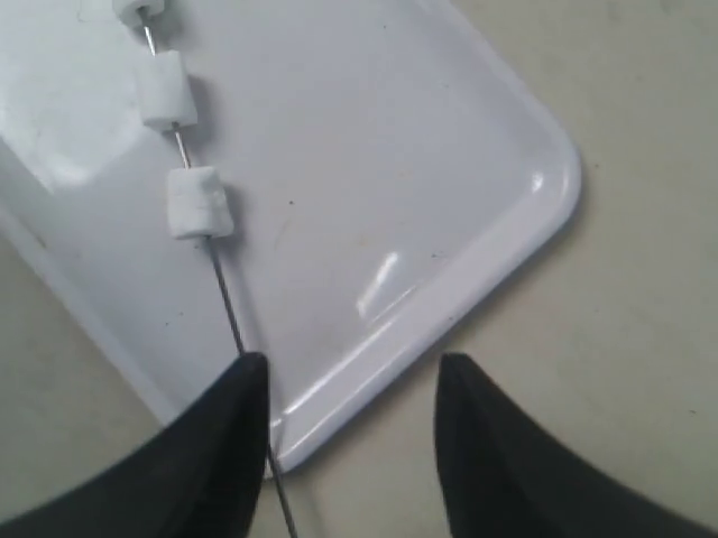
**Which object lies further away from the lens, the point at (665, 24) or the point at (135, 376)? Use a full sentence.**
Comparing the point at (665, 24) with the point at (135, 376), the object at greater depth is the point at (665, 24).

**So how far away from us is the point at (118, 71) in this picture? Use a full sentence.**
The estimated depth of the point at (118, 71) from the camera is 22.0 centimeters.

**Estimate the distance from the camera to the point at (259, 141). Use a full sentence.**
The point at (259, 141) appears at a camera distance of 22.4 centimeters.

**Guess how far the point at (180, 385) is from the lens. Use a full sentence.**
From the viewpoint of this photo, the point at (180, 385) is 20.8 centimeters away.

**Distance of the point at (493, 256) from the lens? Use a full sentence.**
From the lens, the point at (493, 256) is about 22.3 centimeters away.

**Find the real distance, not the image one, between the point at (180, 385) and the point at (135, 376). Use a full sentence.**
The Euclidean distance from the point at (180, 385) to the point at (135, 376) measures 1.6 centimeters.

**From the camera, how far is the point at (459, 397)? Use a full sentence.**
From the lens, the point at (459, 397) is about 9.9 centimeters away.

